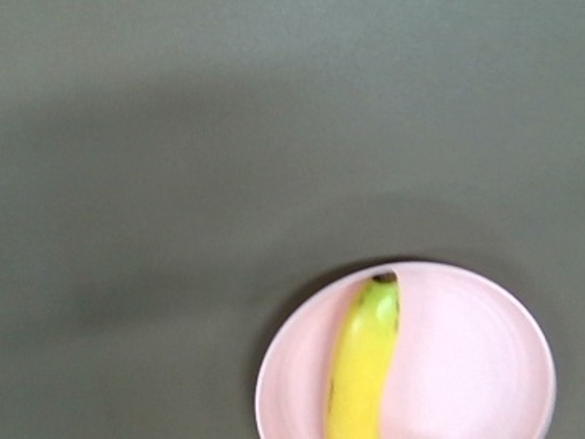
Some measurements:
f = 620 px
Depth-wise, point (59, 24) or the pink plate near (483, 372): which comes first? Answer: Point (59, 24).
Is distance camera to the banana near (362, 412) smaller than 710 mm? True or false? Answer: True.
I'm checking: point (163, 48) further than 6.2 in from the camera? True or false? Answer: True.
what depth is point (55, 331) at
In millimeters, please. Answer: ~407 mm.
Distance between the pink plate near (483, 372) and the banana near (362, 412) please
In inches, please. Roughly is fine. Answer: ~4 in.
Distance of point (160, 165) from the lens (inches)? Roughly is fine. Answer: ~15 in.
